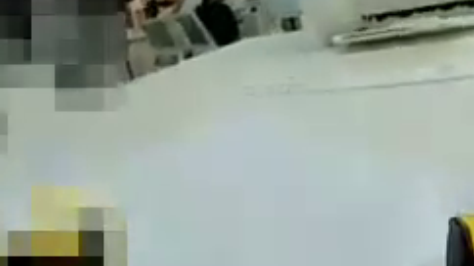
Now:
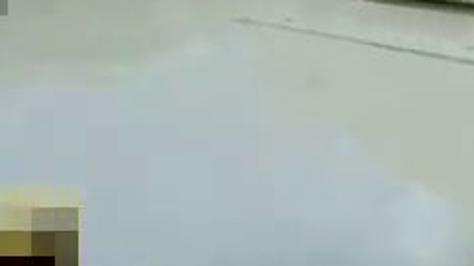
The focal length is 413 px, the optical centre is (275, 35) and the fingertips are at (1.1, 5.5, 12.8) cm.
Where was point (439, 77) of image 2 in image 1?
[427, 97]
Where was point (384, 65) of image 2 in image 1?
[379, 100]
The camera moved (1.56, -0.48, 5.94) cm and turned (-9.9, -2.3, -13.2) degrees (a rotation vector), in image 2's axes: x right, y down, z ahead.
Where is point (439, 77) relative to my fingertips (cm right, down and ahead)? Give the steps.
Match in image 1: (427, 97)
Lens distortion: too large to triangulate
Depth: about 29.0 cm
Right of the camera: about 12.2 cm
Down from the camera: about 3.2 cm
From the fingertips = (right, down, depth) - fingertips = (12.2, 3.2, 29.0) - (1.1, 5.5, 12.8) = (11.1, -2.3, 16.2) cm
Would the fingertips close on that exact spot? no
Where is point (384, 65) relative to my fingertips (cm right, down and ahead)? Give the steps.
Match in image 1: (379, 100)
Lens distortion: too large to triangulate
Depth: about 31.9 cm
Right of the camera: about 8.6 cm
Down from the camera: about 2.4 cm
From the fingertips = (right, down, depth) - fingertips = (8.6, 2.4, 31.9) - (1.1, 5.5, 12.8) = (7.5, -3.1, 19.1) cm
Would the fingertips close on that exact spot? no
